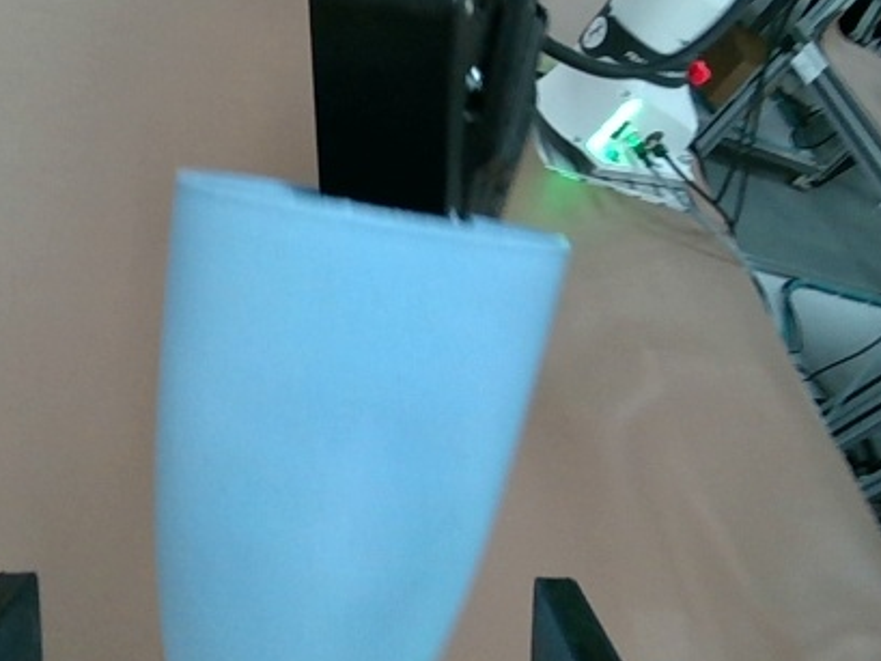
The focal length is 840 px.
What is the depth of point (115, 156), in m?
0.679
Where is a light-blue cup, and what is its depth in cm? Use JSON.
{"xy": [352, 343], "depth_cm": 19.2}
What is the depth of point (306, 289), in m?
0.190
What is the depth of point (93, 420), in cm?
52.5
